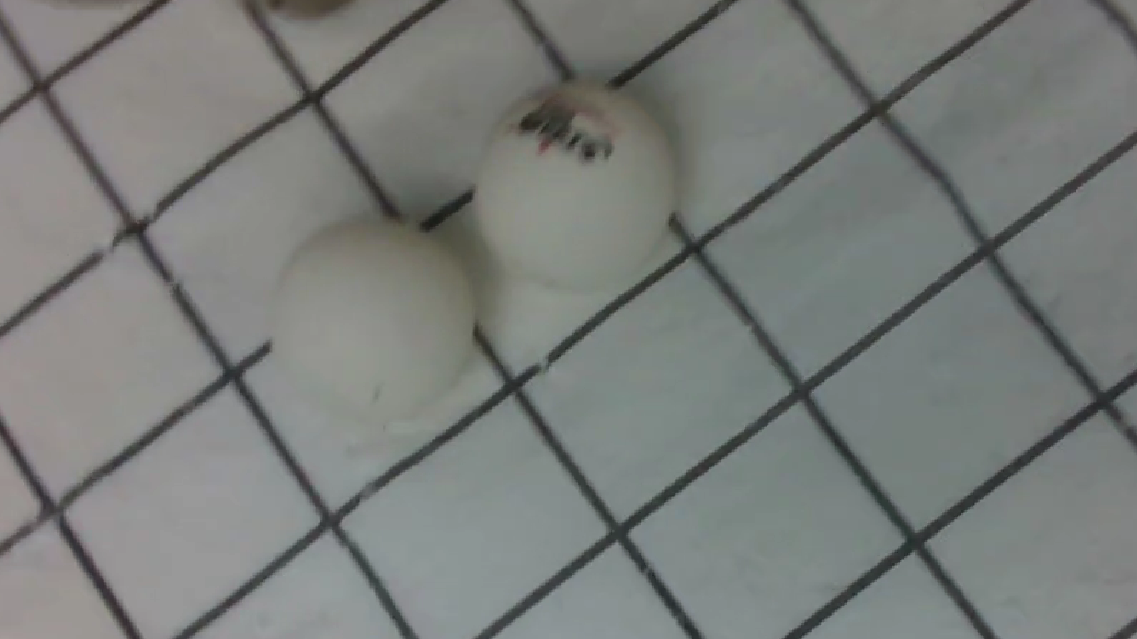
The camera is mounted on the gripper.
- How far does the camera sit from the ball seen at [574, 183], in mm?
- 244 mm.
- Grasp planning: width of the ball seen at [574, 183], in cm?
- 3.8 cm.
